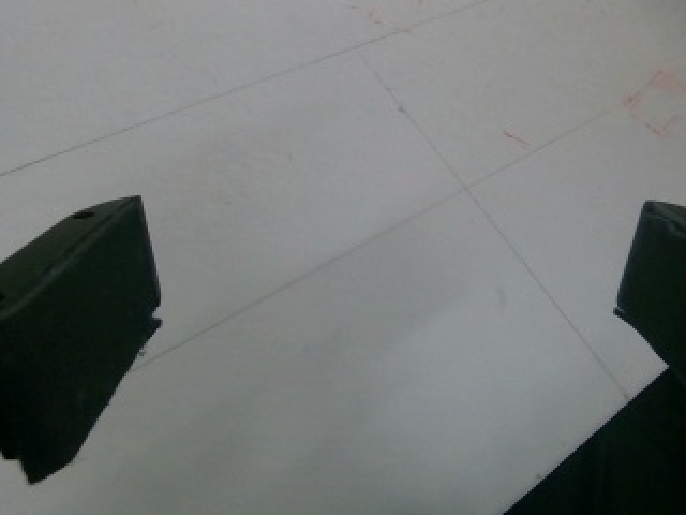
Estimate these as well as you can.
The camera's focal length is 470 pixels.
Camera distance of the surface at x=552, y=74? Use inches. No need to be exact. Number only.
10

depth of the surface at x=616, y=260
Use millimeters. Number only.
203

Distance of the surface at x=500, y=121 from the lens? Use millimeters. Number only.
225

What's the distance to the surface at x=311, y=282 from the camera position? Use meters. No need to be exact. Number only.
0.18

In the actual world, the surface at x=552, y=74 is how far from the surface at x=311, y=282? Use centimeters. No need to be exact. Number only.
18

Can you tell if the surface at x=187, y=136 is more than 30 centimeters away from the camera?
no

